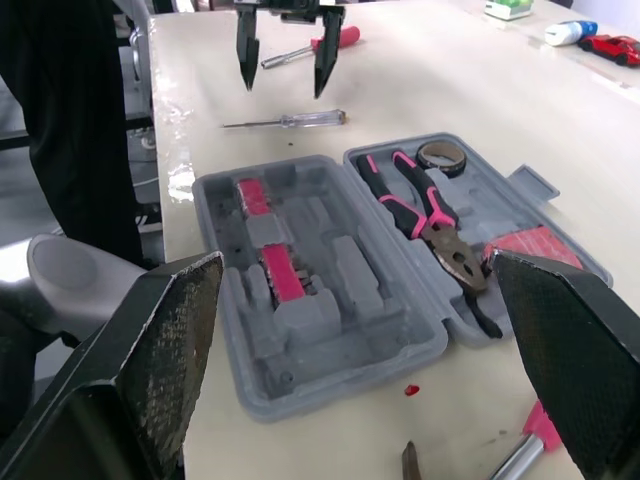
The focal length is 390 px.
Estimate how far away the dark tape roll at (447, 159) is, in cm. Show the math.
Real size ≈ 4.4 cm
Opposite edges: (419, 148), (465, 166)
Apparent size = sqrt((465 - 419)^2 + (166 - 148)^2) = 49 px
Depth = focal length * real size / apparent size = 390 * 4.4 / 49 = 35.0 cm
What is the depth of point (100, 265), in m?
0.381
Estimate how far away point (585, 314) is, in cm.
6.6
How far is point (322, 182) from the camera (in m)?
0.328
